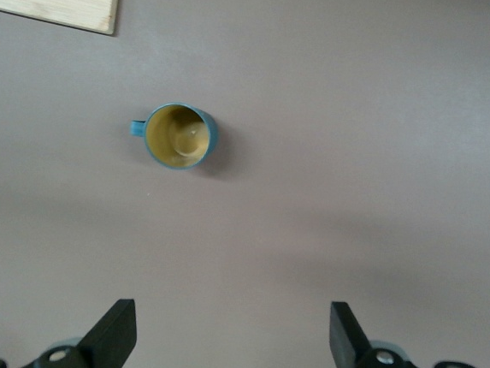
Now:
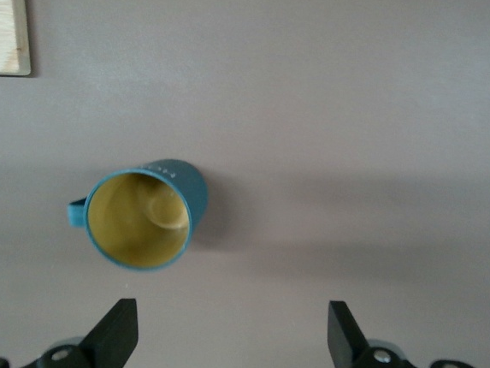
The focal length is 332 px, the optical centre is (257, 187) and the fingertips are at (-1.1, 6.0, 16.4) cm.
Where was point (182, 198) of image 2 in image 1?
[208, 130]
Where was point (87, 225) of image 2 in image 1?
[144, 134]
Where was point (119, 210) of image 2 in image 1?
[159, 134]
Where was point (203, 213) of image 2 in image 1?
[214, 148]
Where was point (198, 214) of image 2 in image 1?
[211, 145]
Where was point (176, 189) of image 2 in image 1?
[205, 123]
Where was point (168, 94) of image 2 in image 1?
[203, 65]
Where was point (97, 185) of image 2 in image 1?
[155, 110]
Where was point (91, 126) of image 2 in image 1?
[147, 76]
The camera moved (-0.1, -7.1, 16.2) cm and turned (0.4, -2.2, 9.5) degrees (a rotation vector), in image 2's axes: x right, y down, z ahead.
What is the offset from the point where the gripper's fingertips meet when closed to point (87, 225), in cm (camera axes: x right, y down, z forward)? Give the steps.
Match in image 1: (144, 134)
Lens distortion: small
Without the rotation = (144, 134) rotated by (-0.4, 2.2, -9.5) degrees = (151, 155)
Parallax in y = 155 - 225 = -70 px
Pixels from centre = 155 - 187 = -32 px
Depth = (focal length * move down - pixels from centre * move ahead) / parallax = (332 * (-7.1) - (-32) * 16.2) / (-70) = (-2357.2 - (-518.4)) / (-70) = -1838.8 / (-70) = 26.3 cm
Right of the camera = (x - centre x) * depth / focal length = (87 - 257) * 26.3 / 332 = -13.5 cm
Down from the camera = (y - centre y) * depth / focal length = (225 - 187) * 26.3 / 332 = 3.0 cm
Offset = (right, down, depth) - fingertips = (-13.5, 3.0, 26.3) - (-1.1, 6.0, 16.4) = (-12.4, -3.0, 9.9) cm
Between the fingers? no
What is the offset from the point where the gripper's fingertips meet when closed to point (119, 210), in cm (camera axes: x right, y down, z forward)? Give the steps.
Match in image 1: (159, 134)
Lens distortion: small
Without the rotation = (159, 134) rotated by (-0.4, 2.2, -9.5) degrees = (166, 153)
Parallax in y = 153 - 210 = -57 px
Pixels from centre = 153 - 187 = -34 px
Depth = (focal length * move down - pixels from centre * move ahead) / parallax = (332 * (-7.1) - (-34) * 16.2) / (-57) = (-2357.2 - (-550.8)) / (-57) = -1806.4 / (-57) = 31.7 cm
Right of the camera: about -13.4 cm
Down from the camera: about 2.1 cm
Offset = (right, down, depth) - fingertips = (-13.4, 2.1, 31.7) - (-1.1, 6.0, 16.4) = (-12.3, -3.9, 15.3) cm
Between the fingers? no
